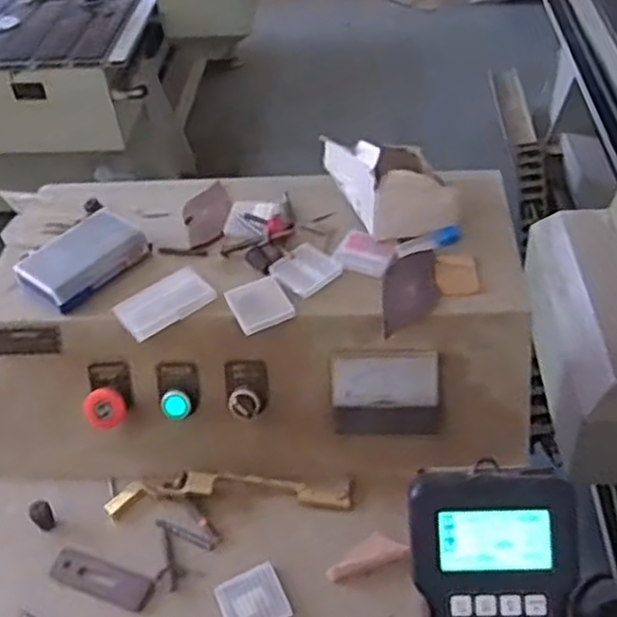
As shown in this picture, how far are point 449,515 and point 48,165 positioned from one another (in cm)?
212.4

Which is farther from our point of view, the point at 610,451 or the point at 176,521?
the point at 610,451

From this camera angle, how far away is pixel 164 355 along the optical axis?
72.9 centimetres

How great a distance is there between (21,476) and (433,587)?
0.45 meters

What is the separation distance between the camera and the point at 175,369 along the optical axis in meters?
0.73

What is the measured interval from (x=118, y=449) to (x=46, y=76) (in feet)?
4.74

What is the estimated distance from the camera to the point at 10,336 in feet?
2.40

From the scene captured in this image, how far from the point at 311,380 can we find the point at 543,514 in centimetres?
28.0

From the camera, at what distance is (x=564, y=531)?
499 mm

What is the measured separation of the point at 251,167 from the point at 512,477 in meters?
2.53

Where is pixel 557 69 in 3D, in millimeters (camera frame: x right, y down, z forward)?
(802, -773, 2379)

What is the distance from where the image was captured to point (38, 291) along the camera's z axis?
2.380 feet

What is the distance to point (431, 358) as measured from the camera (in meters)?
0.70

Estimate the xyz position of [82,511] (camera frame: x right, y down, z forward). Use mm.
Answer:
(-222, 197, 741)

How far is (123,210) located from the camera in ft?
2.80

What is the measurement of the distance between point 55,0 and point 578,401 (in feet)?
6.24

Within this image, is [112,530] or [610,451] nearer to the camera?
[112,530]

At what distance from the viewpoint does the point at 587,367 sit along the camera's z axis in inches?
39.74

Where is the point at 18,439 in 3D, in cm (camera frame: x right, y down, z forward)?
(-29.3, 13.1, 76.1)

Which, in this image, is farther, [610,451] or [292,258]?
[610,451]

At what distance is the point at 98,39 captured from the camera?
199.8cm
